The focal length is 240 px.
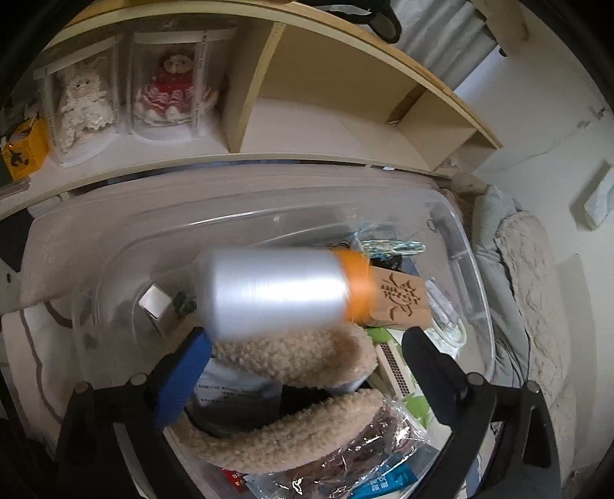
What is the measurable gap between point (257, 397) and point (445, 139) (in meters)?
0.87

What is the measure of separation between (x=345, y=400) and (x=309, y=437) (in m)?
0.03

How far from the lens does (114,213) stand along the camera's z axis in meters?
0.26

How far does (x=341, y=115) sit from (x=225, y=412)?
0.76 meters

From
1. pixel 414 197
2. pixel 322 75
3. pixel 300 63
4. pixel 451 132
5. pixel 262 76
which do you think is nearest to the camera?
pixel 414 197

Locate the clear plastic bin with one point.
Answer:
(470, 268)

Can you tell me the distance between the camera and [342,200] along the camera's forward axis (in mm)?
163

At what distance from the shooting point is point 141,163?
0.29m

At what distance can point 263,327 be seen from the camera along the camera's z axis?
10.9cm

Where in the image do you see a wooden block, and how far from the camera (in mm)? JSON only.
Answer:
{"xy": [403, 301], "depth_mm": 217}

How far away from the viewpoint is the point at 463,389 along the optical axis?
60 millimetres

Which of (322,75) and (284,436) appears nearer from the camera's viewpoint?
(284,436)

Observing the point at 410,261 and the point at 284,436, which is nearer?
the point at 284,436

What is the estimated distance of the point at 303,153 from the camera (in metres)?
0.45

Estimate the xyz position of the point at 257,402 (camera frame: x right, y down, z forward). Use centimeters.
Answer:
(-3.1, 9.1, 13.3)

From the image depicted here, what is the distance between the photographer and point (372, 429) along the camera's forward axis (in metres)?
0.14

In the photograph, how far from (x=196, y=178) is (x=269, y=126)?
0.21 m

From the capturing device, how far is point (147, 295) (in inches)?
5.05

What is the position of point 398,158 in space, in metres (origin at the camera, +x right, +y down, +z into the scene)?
(0.288, -0.318, 0.628)

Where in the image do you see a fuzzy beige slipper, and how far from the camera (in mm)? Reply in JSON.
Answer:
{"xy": [302, 354], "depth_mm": 112}
